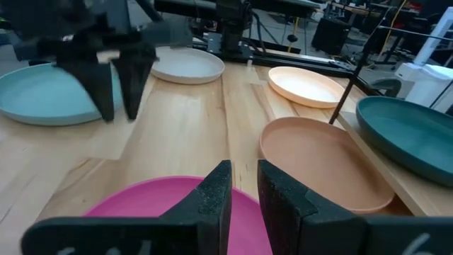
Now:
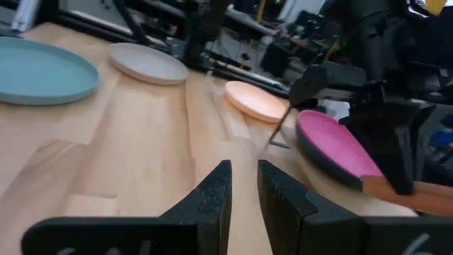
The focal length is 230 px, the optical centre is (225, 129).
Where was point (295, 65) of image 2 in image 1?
[354, 37]
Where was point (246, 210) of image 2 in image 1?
hidden
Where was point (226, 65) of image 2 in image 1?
[270, 51]
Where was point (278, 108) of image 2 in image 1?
[334, 91]
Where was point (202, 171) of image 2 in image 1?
[243, 176]
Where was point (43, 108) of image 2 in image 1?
[79, 127]
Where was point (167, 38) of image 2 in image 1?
[203, 34]
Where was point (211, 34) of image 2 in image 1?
[244, 20]
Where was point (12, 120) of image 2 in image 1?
[50, 143]
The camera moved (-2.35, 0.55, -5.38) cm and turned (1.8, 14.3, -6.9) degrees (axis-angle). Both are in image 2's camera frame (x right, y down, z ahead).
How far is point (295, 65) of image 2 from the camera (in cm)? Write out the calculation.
In image 1: (354, 37)
Lens distortion: small
Without the rotation = (354, 37) rotated by (-1.8, -14.3, 6.9) degrees = (294, 65)
Shift in x = 294 − 295 = -1 px, too small to triangulate
Estimated depth ≈ 428.7 cm
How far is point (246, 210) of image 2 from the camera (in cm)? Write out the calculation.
In image 1: hidden, so can't triangulate
Estimated depth ≈ 30.5 cm
